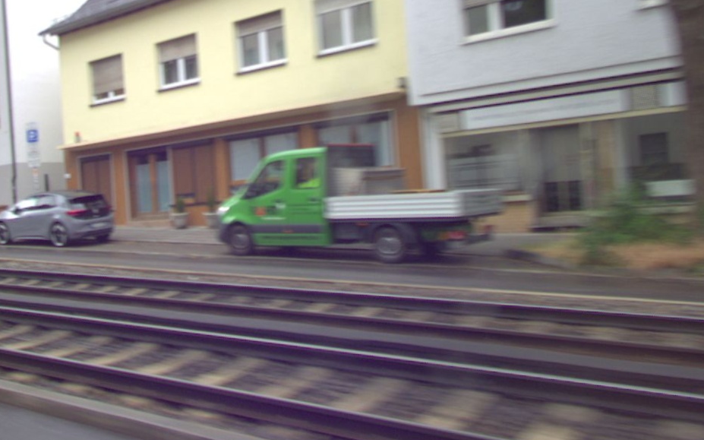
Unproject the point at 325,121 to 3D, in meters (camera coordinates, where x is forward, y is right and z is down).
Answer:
(20.93, -0.76, -2.63)

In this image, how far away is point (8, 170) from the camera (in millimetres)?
28230

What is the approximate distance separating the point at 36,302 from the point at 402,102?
1235cm

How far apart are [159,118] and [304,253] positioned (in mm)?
9179

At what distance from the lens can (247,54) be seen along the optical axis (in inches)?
906

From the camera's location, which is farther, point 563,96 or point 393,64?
point 393,64

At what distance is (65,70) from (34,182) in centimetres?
472

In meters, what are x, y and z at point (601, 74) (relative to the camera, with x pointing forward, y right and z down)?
(17.27, 5.12, -2.99)

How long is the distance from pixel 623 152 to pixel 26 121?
2148 cm

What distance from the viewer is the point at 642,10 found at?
16814mm

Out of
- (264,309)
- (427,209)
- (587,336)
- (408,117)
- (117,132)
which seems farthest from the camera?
(117,132)

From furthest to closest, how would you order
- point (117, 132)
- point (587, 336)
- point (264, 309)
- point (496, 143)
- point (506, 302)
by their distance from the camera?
point (117, 132) → point (496, 143) → point (506, 302) → point (264, 309) → point (587, 336)

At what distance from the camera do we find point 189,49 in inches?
923

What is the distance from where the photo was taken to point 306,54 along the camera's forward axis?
21.2 m

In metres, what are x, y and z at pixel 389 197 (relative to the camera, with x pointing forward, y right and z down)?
(14.67, 0.66, -0.41)

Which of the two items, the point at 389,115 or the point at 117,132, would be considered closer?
the point at 389,115

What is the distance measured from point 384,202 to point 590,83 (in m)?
5.76

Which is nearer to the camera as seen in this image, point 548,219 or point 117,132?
point 548,219

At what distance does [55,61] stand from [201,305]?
80.3 ft

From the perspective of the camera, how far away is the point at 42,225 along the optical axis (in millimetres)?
20390

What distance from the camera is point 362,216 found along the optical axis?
49.2 ft

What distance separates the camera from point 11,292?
10743mm

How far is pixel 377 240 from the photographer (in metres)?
15.0
